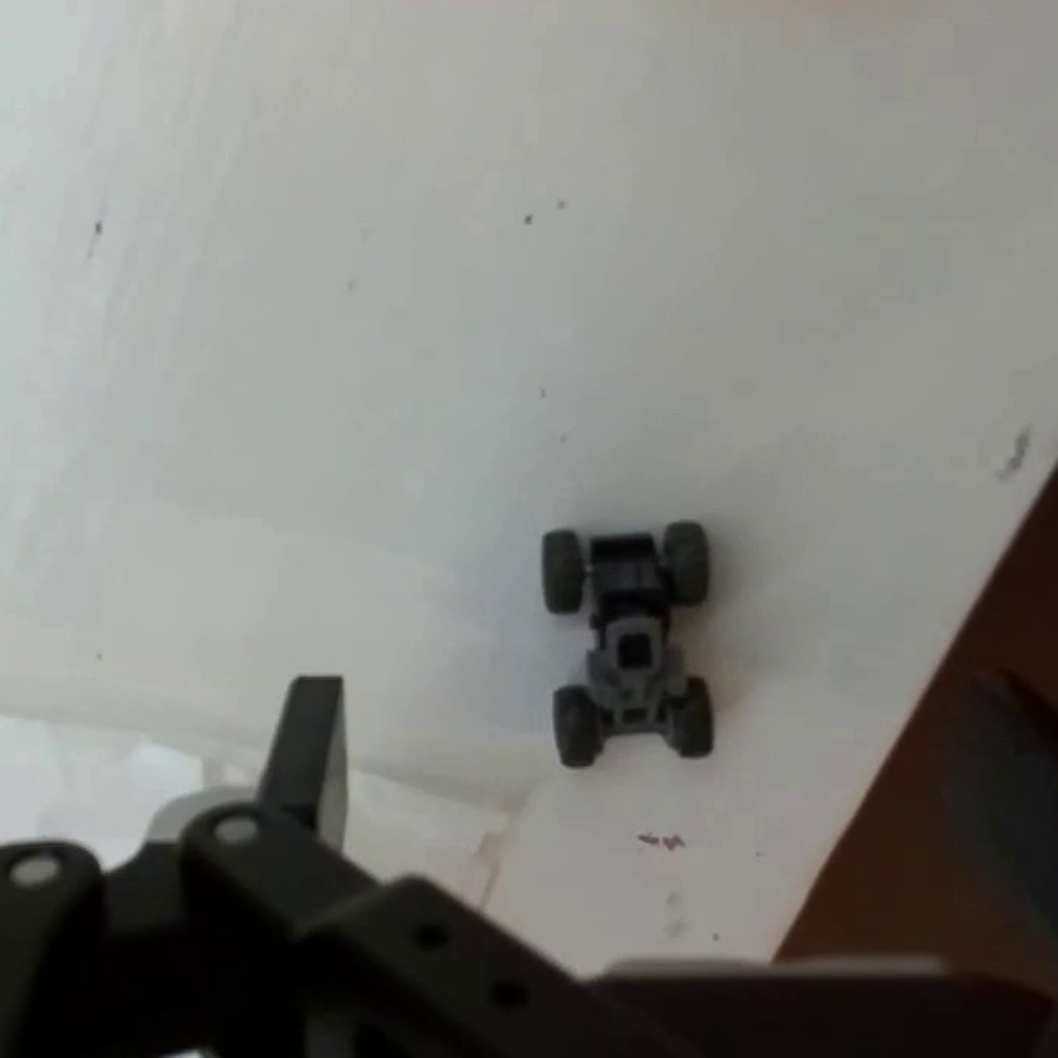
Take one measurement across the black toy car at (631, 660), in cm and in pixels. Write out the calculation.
True span ≈ 3.1 cm
Opposite edges: (623, 536), (636, 732)
Span in pixels = √((636 - 623)² + (732 - 536)²) = 196 px
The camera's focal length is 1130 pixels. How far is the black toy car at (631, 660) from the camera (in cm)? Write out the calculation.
Distance = focal length · true span / span in pixels = 1130 · 3.1 / 196 = 17.9 cm
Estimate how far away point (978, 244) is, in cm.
16.4
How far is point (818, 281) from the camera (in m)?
0.166
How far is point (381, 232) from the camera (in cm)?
16.5
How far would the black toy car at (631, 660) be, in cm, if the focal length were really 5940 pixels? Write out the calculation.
Distance = focal length · true span / span in pixels = 5940 · 3.1 / 196 = 93.9 cm
